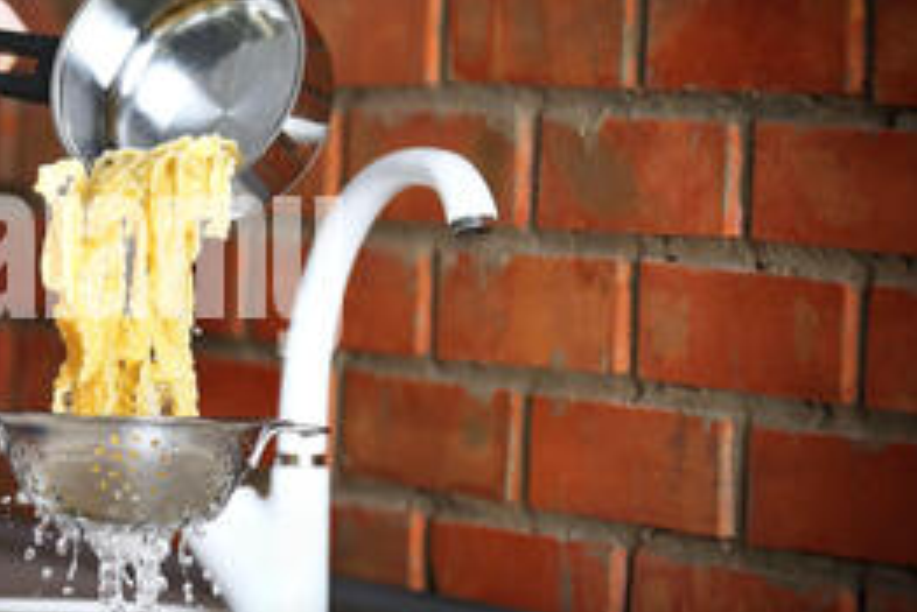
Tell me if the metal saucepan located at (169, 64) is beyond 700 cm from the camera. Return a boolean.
false
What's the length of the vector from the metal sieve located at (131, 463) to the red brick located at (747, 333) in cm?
48 cm or so.
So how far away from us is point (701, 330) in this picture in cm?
Looks like 280 cm.
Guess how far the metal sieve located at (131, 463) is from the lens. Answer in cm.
Estimated at 261 cm.
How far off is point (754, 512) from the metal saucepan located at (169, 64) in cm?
Approximately 53 cm.
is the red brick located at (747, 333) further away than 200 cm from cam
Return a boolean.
true
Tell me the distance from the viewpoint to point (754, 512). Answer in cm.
276 cm from the camera.
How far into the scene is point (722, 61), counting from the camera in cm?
About 278 cm.
